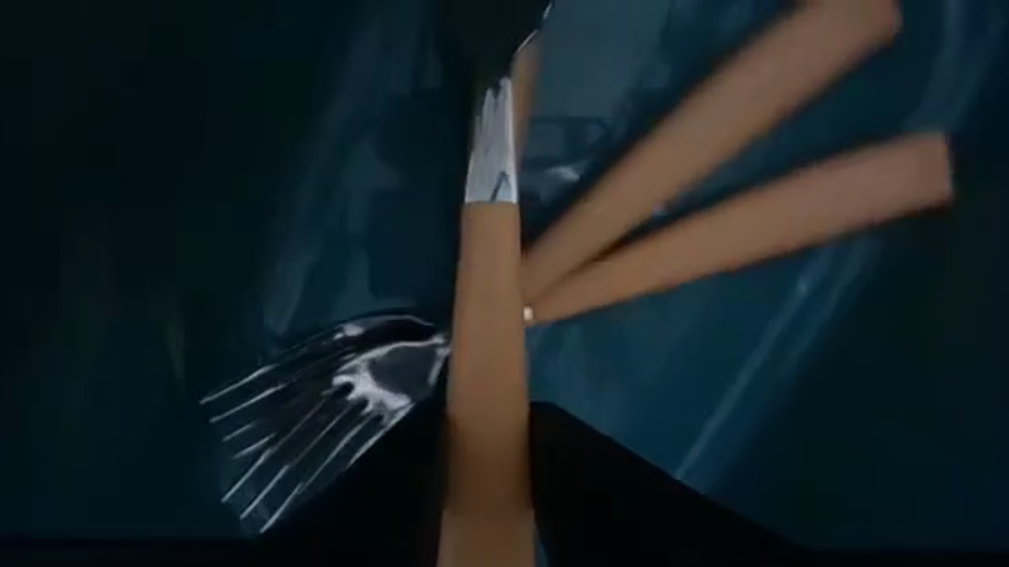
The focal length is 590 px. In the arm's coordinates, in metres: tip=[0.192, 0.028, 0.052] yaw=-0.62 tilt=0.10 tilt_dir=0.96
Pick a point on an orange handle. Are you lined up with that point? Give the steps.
Orange handle: pixel (480, 364)
Going straight down, the gripper lands at: (496, 435)
Error right in the image ~ -0.002 m
Error up in the image ~ 0.015 m
Image right, in the arm's axes = (cos(yaw), sin(yaw)) = (cos(-0.62), sin(-0.62)) = (0.814, -0.581)
Image up, in the arm's axes = (-sin(yaw), cos(yaw)) = (0.581, 0.814)
Move = error right * image right + error up * image up = -0.002 * (0.814, -0.581) + 0.015 * (0.581, 0.814) = (0.007, 0.013) m
Goal = tip + move = (0.192, 0.028) + (0.007, 0.013) = (0.199, 0.041) m
Distance to move = sqrt(0.007**2 + 0.013**2) = 0.015 m
Lined up (within 0.02 m)? 0.015 < 0.02, so yes
